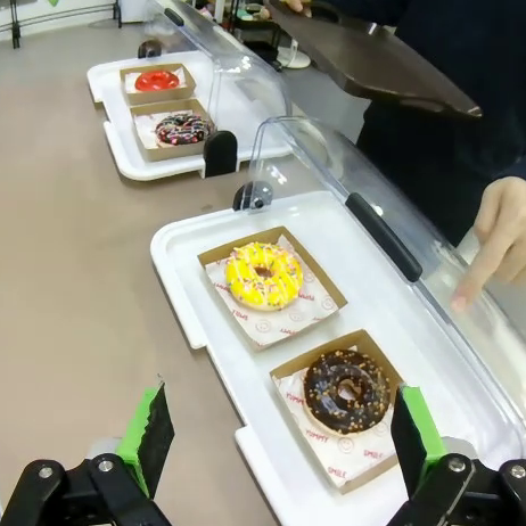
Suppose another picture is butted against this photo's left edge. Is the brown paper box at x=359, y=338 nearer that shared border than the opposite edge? no
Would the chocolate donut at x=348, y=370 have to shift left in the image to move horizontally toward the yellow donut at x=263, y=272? yes
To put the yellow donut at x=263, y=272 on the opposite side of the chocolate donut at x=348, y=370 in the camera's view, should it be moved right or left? right
